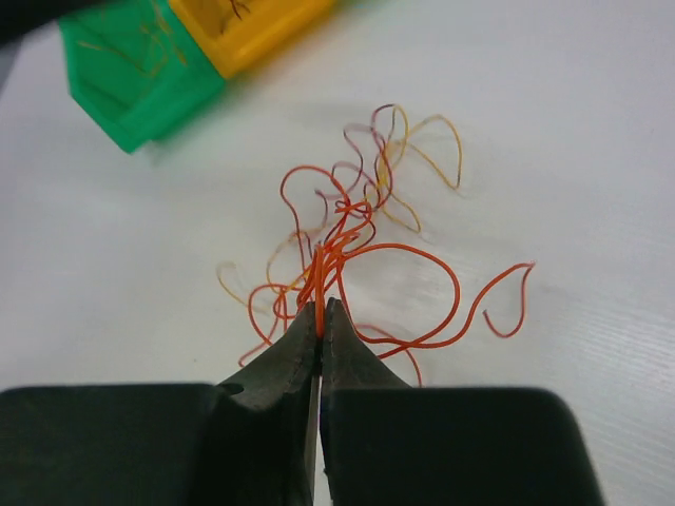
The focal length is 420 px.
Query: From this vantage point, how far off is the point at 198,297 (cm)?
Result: 34.4 cm
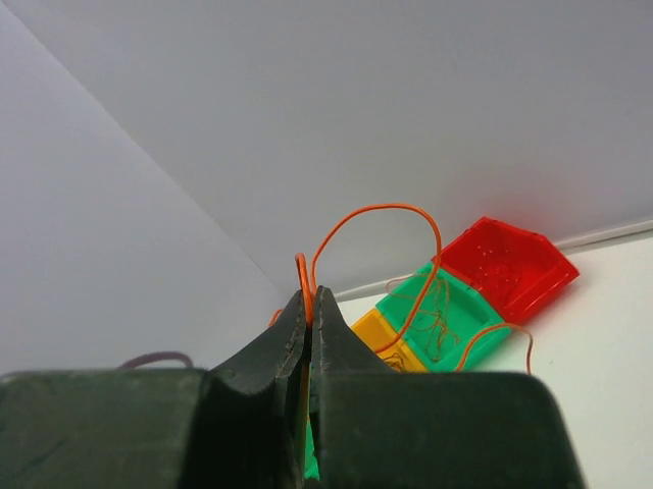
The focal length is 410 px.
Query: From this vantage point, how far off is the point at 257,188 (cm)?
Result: 84.5 cm
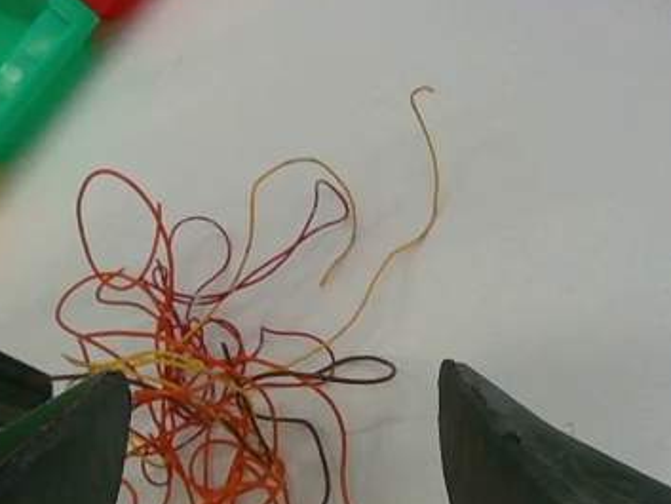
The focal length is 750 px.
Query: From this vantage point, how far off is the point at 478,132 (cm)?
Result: 34.4 cm
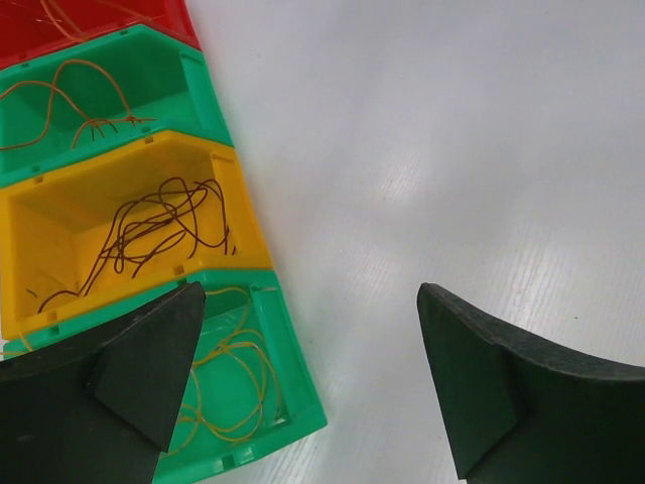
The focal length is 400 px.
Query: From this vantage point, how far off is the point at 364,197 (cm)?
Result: 35.7 cm
